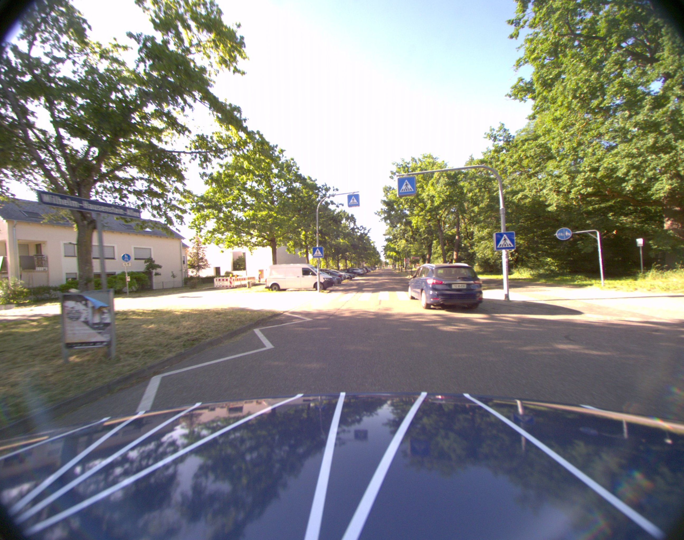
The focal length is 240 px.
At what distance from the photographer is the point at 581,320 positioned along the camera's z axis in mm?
7096

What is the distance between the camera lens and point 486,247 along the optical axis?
22296 mm

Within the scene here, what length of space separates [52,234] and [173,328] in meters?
27.6

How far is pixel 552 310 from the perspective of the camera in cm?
868

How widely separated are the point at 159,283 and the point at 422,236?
3589cm

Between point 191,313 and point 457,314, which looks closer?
point 457,314

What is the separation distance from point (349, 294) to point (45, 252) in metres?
29.0

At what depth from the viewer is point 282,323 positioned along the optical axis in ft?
25.7

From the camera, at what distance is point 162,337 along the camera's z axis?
586 centimetres

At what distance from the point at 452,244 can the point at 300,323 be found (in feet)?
130

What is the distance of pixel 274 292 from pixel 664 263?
26151 millimetres

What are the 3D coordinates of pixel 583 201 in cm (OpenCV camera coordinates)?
(1851, -552, 1850)

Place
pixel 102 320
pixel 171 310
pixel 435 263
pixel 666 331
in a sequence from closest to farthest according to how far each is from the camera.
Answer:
pixel 102 320 < pixel 666 331 < pixel 171 310 < pixel 435 263

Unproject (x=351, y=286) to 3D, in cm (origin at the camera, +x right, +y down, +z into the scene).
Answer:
(74, 129, 2238)

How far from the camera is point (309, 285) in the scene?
17.6 metres

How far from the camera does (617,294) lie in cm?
1055

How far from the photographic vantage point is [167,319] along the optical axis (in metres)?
8.50

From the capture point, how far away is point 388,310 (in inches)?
361

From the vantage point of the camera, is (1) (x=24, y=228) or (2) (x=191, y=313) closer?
(2) (x=191, y=313)

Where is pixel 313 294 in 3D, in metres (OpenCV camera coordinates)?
(-2.02, 1.48, 16.17)

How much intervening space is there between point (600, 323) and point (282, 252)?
5061 centimetres

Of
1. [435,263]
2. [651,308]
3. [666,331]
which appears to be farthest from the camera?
[435,263]
